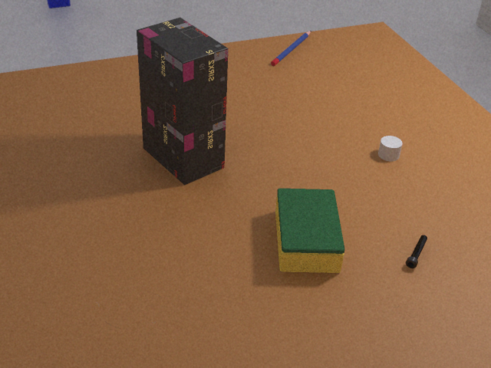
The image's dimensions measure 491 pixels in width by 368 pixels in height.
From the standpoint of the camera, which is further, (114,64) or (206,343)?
(114,64)

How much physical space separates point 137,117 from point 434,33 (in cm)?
203.2

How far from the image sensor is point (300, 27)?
8.893 feet

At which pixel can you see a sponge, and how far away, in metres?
[308,231], 0.744 metres

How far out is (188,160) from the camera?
83.2 cm

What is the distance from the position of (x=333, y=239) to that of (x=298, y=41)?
510 mm

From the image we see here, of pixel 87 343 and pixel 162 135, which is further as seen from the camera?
pixel 162 135

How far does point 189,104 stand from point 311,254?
0.219 meters

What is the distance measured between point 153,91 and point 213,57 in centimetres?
9.6

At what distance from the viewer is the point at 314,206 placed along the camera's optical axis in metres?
0.776

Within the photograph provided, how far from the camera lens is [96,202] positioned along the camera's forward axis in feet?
2.692

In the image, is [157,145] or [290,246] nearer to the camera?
[290,246]

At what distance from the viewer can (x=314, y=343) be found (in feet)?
2.202

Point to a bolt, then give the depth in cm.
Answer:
(416, 252), 76.3 cm

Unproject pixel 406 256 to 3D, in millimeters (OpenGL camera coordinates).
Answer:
(180, -81, -771)

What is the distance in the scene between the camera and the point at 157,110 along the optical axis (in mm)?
834

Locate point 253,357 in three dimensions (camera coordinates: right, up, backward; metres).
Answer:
(0.008, -0.164, -0.654)

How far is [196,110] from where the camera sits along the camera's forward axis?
0.797 metres

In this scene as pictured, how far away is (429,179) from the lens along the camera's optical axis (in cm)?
88.3
